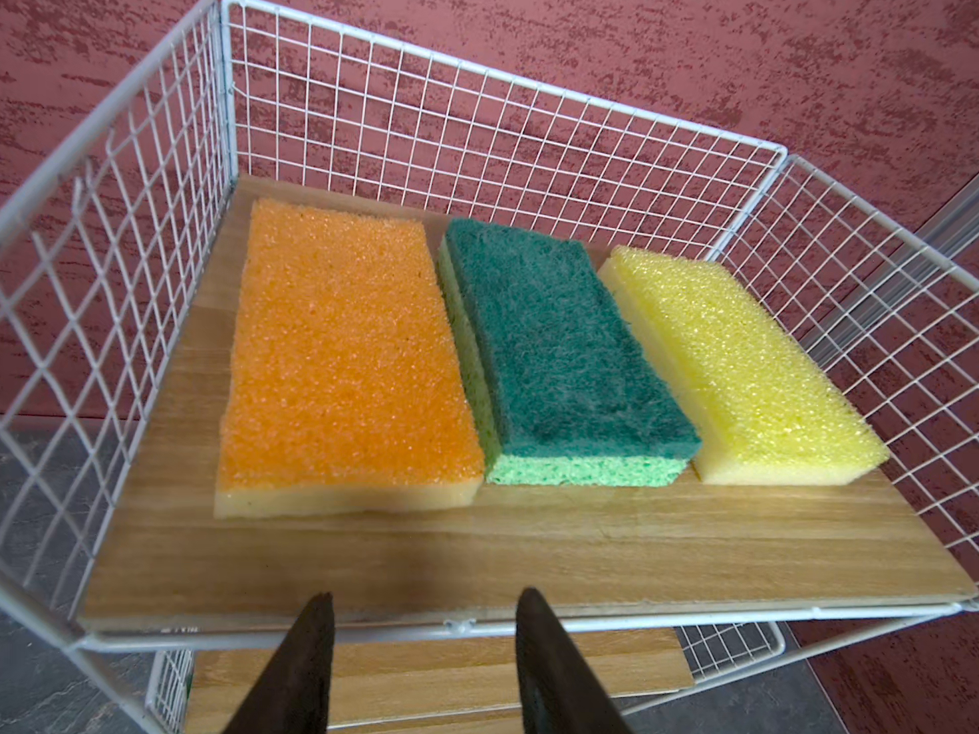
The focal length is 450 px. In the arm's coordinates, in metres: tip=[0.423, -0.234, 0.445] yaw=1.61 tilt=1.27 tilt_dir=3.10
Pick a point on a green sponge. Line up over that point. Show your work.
Green sponge: pixel (559, 349)
Where the gripper would land: (396, 655)
Gap right in the picture ≈ 0.051 m
Gap up in the picture ≈ 0.085 m
Picture right, in the arm's axes = (cos(yaw), sin(yaw)) = (cos(1.61), sin(1.61)) = (-0.039, 0.999)
Picture up, in the arm's axes = (-sin(yaw), cos(yaw)) = (-0.999, -0.039)
Move = gap right · picture right + gap up · picture up = 0.051 · (-0.039, 0.999) + 0.085 · (-0.999, -0.039) = (-0.087, 0.048) m
Goal = tip + move = (0.423, -0.234) + (-0.087, 0.048) = (0.336, -0.186) m
Distance to move = √((-0.087)² + 0.048²) = 0.099 m
Lined up before the move (within 0.02 m)? 0.099 ≥ 0.02, so no
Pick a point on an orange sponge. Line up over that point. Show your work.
Orange sponge: pixel (344, 365)
Where the gripper would land: (396, 655)
Gap right in the picture ≈ -0.023 m
Gap up in the picture ≈ 0.063 m
Picture right, in the arm's axes = (cos(yaw), sin(yaw)) = (cos(1.61), sin(1.61)) = (-0.039, 0.999)
Picture up, in the arm's axes = (-sin(yaw), cos(yaw)) = (-0.999, -0.039)
Move = gap right · picture right + gap up · picture up = -0.023 · (-0.039, 0.999) + 0.063 · (-0.999, -0.039) = (-0.062, -0.025) m
Goal = tip + move = (0.423, -0.234) + (-0.062, -0.025) = (0.361, -0.259) m
Distance to move = √((-0.062)² + (-0.025)²) = 0.067 m
Lined up before the move (within 0.02 m)? 0.067 ≥ 0.02, so no
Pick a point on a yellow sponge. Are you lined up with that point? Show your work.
Yellow sponge: pixel (737, 370)
Where the gripper would land: (396, 655)
Gap right in the picture ≈ 0.129 m
Gap up in the picture ≈ 0.091 m
Picture right, in the arm's axes = (cos(yaw), sin(yaw)) = (cos(1.61), sin(1.61)) = (-0.039, 0.999)
Picture up, in the arm's axes = (-sin(yaw), cos(yaw)) = (-0.999, -0.039)
Move = gap right · picture right + gap up · picture up = 0.129 · (-0.039, 0.999) + 0.091 · (-0.999, -0.039) = (-0.096, 0.125) m
Goal = tip + move = (0.423, -0.234) + (-0.096, 0.125) = (0.327, -0.109) m
Distance to move = √((-0.096)² + 0.125²) = 0.158 m
Lined up (within 0.02 m)? 0.158 ≥ 0.02, so no
